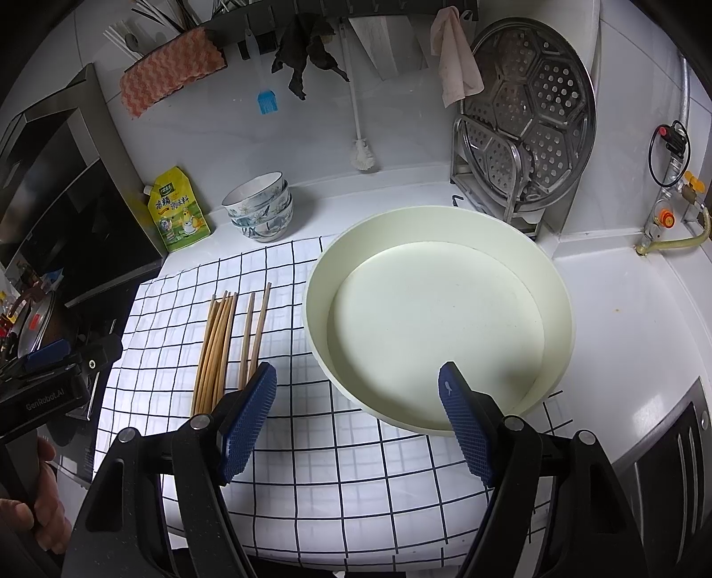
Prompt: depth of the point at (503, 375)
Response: Relative to the camera, the point at (503, 375) sits at a depth of 9.8 inches.

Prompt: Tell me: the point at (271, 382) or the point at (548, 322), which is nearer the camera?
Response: Between the point at (548, 322) and the point at (271, 382), the nearer to the camera turns out to be the point at (271, 382).

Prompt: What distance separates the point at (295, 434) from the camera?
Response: From the viewpoint of this photo, the point at (295, 434) is 10.4 inches away.

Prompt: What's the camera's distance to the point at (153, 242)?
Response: The z-distance from the camera to the point at (153, 242) is 18.3 inches.

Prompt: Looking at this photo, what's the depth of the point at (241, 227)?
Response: Along the camera's viewing axis, the point at (241, 227) is 16.4 inches out.

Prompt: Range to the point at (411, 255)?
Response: The z-distance from the camera to the point at (411, 255) is 14.3 inches.

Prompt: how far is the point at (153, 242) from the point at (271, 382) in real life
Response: As the crow flies, the point at (271, 382) to the point at (153, 242) is 22.3 inches.

